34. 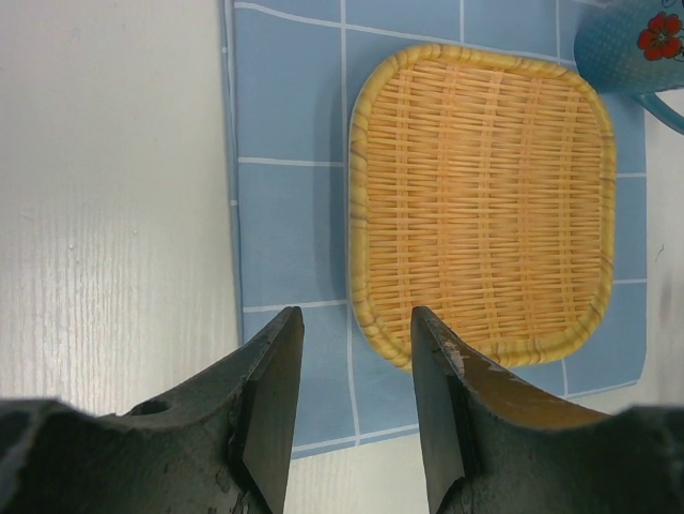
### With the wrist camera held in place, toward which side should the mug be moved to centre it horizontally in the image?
left

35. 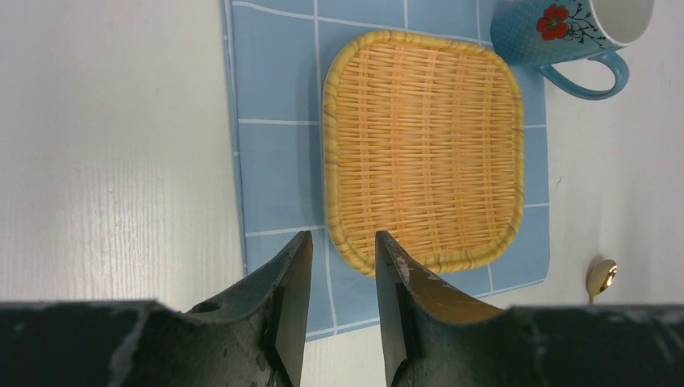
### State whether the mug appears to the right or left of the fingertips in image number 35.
right

